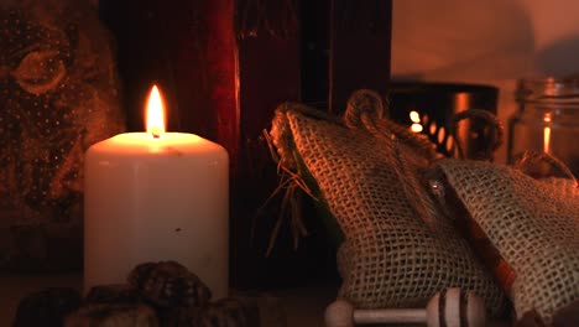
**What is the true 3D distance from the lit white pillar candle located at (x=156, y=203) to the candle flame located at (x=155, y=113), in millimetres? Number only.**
56

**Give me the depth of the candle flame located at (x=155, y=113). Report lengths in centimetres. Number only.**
79.9

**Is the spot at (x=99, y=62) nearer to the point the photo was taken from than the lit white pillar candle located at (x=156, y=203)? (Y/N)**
N.

